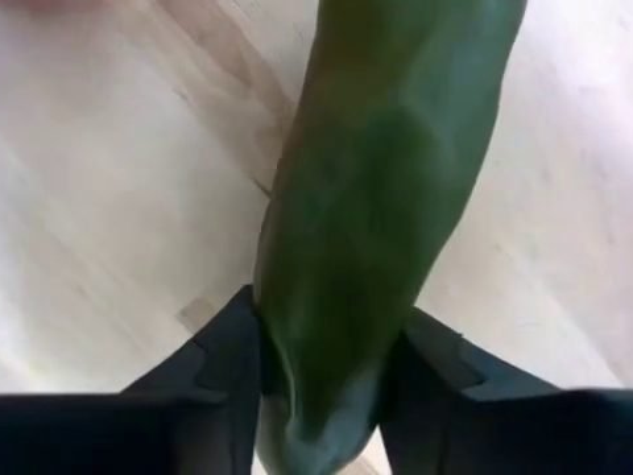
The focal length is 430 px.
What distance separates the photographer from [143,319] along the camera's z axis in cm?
12.4

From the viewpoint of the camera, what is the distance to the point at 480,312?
132 mm

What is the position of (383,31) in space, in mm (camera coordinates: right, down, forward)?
(10, -32, 68)

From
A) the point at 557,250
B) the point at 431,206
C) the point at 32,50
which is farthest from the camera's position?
the point at 557,250

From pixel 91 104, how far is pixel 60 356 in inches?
2.99

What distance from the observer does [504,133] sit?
0.122m

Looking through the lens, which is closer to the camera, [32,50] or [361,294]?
[361,294]

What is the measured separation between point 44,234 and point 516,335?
142mm

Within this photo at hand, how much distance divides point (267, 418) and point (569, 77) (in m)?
0.116

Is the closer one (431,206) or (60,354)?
(431,206)

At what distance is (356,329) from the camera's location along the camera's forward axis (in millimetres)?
79

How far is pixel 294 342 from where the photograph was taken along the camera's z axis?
81mm

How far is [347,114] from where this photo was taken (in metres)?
0.072

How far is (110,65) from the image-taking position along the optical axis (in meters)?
0.110

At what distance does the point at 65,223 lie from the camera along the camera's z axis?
0.117 m

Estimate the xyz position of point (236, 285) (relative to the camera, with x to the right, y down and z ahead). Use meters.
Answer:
(-0.023, 0.014, 0.124)

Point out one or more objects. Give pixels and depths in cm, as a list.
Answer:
- green cucumber [381, 223]: 7.4 cm
